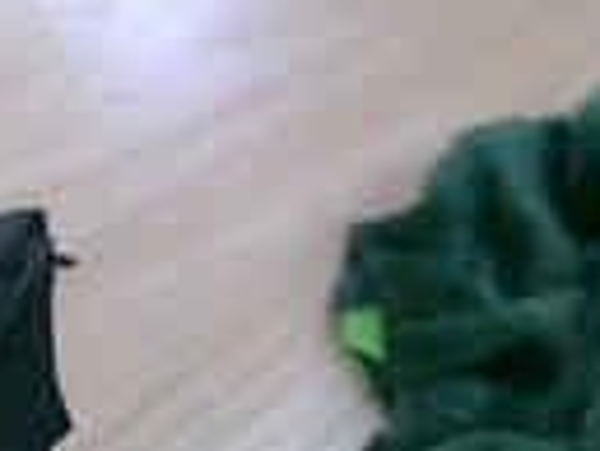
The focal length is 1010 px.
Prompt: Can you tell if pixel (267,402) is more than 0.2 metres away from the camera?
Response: Yes

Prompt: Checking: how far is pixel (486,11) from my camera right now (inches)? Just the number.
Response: 15.1

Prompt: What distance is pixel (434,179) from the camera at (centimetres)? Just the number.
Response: 27.3

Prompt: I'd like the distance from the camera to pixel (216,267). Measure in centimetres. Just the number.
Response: 30.2

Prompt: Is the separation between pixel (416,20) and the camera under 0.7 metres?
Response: Yes

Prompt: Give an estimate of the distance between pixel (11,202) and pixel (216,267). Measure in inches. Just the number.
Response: 2.8

